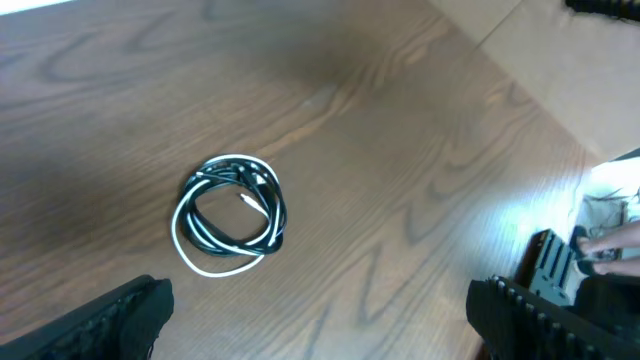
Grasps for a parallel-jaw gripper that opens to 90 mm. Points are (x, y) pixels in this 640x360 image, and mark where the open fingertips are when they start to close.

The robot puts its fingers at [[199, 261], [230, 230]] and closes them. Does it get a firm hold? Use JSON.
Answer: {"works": true}

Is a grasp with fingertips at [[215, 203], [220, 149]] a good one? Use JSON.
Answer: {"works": true}

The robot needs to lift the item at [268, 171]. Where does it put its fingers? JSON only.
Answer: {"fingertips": [[227, 196], [288, 183]]}

